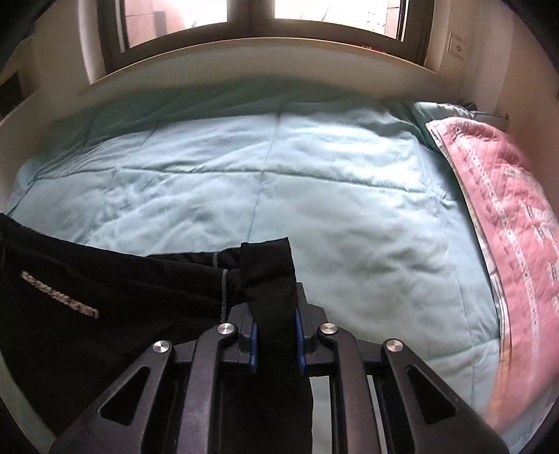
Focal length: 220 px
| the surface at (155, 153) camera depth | 18 in |
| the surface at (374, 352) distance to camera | 3 in |
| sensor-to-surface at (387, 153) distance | 18 in |
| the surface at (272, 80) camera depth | 21 in |
